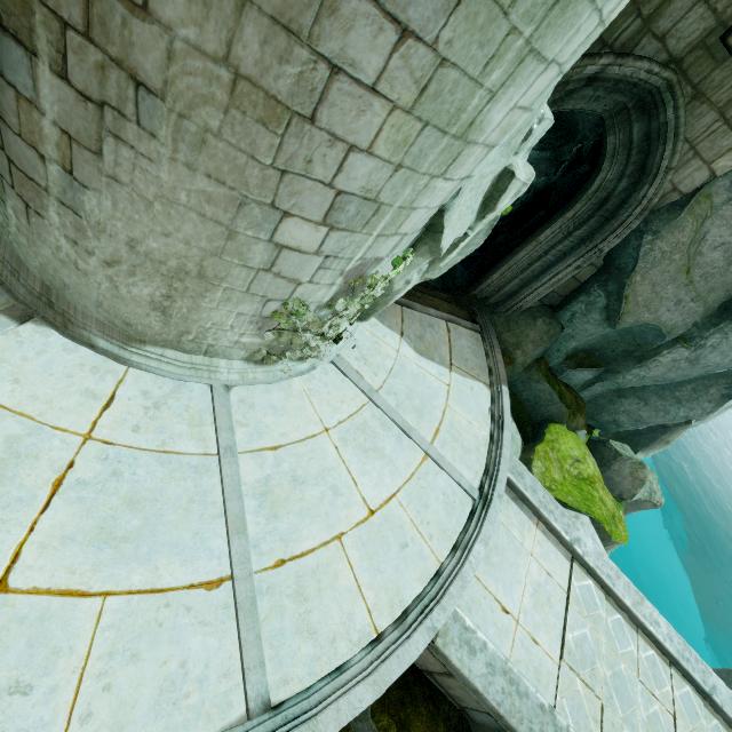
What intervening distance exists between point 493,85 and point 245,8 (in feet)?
5.99

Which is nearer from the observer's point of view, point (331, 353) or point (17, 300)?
point (17, 300)

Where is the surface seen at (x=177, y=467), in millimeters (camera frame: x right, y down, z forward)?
(-2249, 1210, 4375)

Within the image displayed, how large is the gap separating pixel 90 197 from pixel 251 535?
12.8 ft

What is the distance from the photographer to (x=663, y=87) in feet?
19.4

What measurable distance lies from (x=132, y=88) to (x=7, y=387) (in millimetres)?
3335

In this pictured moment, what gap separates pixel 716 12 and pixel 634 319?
17.4 feet

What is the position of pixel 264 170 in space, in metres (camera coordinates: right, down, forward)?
(-0.80, -1.55, 2.91)

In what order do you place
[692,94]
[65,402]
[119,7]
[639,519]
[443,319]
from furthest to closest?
[639,519]
[443,319]
[692,94]
[65,402]
[119,7]

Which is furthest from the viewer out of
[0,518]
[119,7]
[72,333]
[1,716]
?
[72,333]

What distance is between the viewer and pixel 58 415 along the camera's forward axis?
399 cm

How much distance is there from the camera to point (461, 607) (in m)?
5.64

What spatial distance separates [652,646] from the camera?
7.59 metres

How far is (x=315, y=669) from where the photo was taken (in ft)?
13.6

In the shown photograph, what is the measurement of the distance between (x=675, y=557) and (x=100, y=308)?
103 feet

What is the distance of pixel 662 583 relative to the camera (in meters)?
21.4

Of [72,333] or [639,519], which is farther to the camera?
[639,519]

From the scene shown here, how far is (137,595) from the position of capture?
363 cm

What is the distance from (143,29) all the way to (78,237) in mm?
2147

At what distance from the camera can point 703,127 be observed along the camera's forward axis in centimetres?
630

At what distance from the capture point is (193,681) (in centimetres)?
355

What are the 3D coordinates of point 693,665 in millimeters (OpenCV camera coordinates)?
(6904, 6301, 7711)

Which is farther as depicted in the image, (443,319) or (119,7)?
(443,319)
